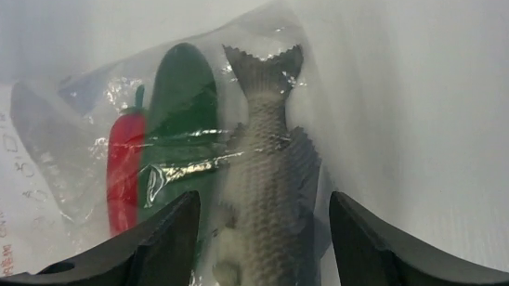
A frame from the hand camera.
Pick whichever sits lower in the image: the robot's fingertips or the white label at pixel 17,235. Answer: the white label at pixel 17,235
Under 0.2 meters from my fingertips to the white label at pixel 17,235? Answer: yep
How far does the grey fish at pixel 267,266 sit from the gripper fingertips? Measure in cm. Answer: ~6.0 centimeters
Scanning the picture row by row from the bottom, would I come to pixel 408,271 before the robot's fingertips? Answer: yep
